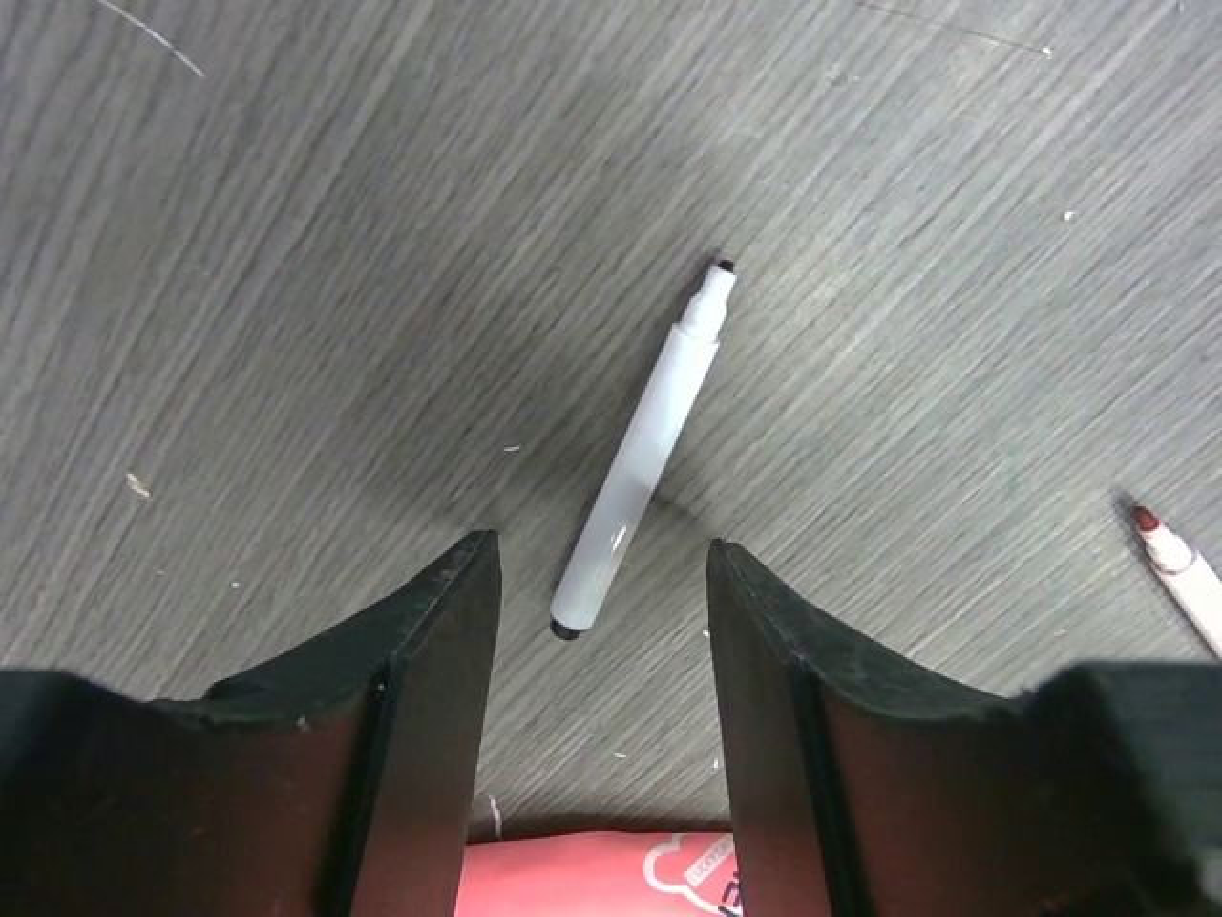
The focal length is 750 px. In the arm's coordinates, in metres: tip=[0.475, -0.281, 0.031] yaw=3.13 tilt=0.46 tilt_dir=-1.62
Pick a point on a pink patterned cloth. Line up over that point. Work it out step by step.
Pink patterned cloth: at (600, 874)
Where the gripper would land: (600, 531)
Offset right in the image ≈ 0.000 m
Offset up in the image ≈ -0.092 m
Image right, in the arm's axes = (cos(yaw), sin(yaw)) = (cos(3.13), sin(3.13)) = (-1.000, 0.012)
Image up, in the arm's axes = (-sin(yaw), cos(yaw)) = (-0.012, -1.000)
Move = offset right * image right + offset up * image up = 0.000 * (-1.000, 0.012) + (-0.092) * (-0.012, -1.000) = (0.001, 0.092) m
New position = tip + move = (0.475, -0.281) + (0.001, 0.092) = (0.476, -0.189) m
Distance to move = sqrt(0.001^2 + 0.092^2) = 0.092 m
Lined up before moving (within 0.02 m)? 0.092 >= 0.02, so no
